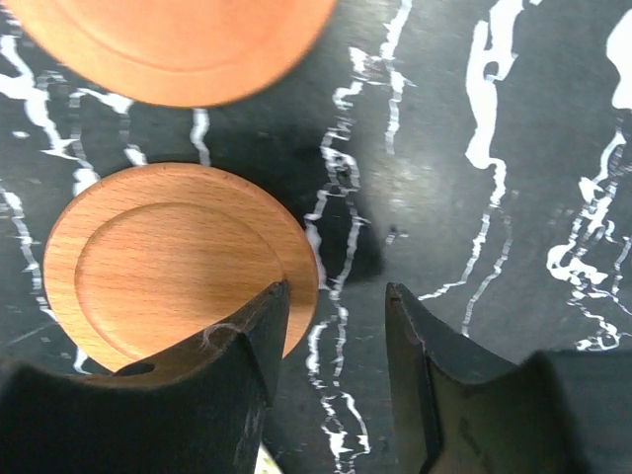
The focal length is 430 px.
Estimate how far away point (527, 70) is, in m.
0.14
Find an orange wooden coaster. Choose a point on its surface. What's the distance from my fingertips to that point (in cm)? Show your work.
Where the fingertips would meet: pixel (333, 292), depth ≈ 14.9 cm
Orange wooden coaster: pixel (173, 241), depth ≈ 14.1 cm
Forward = object depth - fingertip depth = 14.1 - 14.9 = -0.8 cm
Right of the fingertips ≈ -5.2 cm
Down from the fingertips ≈ -1.8 cm
Straight-line distance = √(forward² + right² + down²) = √((-0.8)² + (-5.2)² + (-1.8)²) = 5.6 cm
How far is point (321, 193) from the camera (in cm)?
14.5
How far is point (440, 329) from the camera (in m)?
0.10
